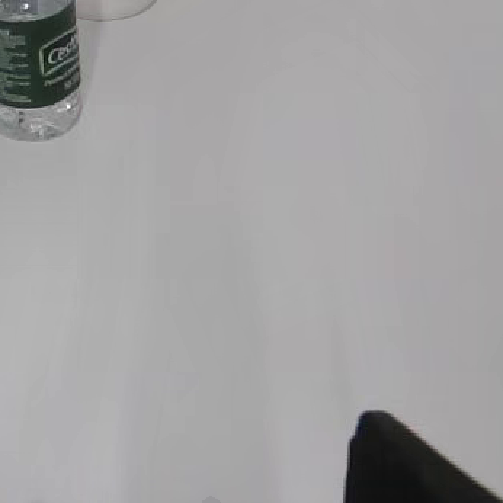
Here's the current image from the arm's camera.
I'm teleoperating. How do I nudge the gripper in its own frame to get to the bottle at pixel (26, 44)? Left 0.064 m, up 0.051 m, forward 0.288 m
